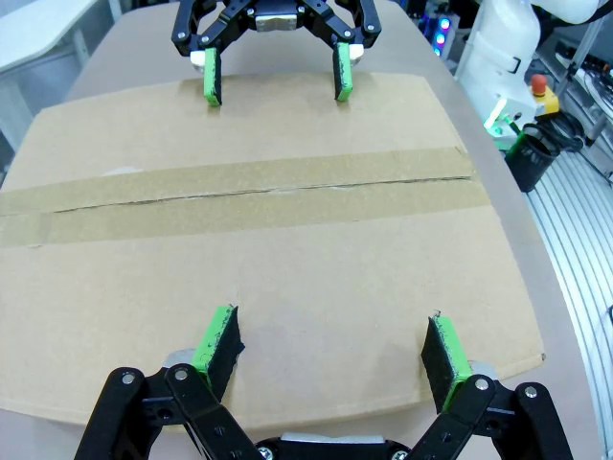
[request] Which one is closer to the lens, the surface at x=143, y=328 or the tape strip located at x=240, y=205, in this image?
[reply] The surface at x=143, y=328 is closest.
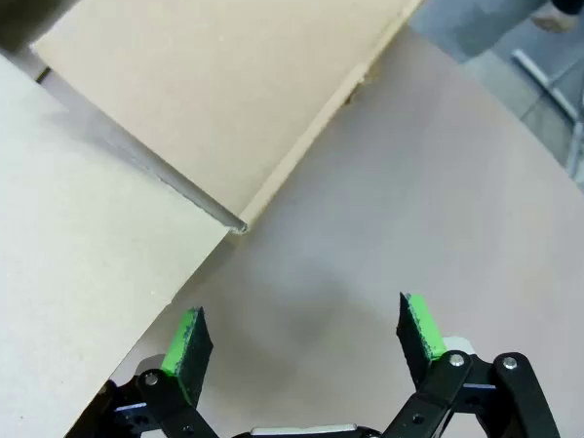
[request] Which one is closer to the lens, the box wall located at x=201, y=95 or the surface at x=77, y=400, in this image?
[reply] The surface at x=77, y=400 is closest.
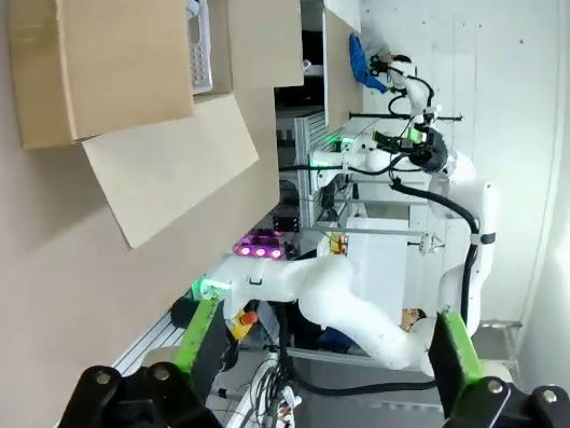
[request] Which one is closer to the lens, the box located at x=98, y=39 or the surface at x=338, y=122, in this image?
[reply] The box located at x=98, y=39 is closest.
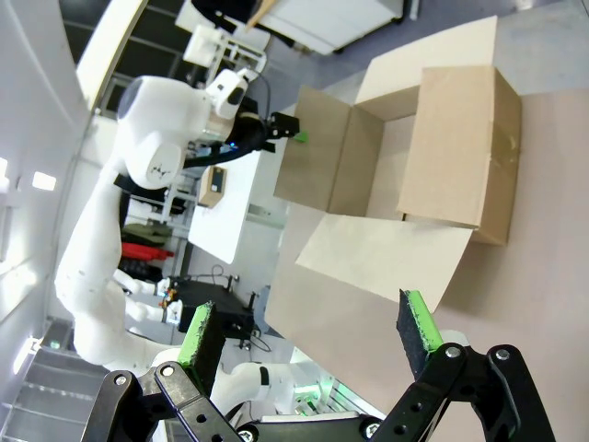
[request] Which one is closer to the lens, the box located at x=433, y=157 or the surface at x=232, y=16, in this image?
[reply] The box located at x=433, y=157 is closest.
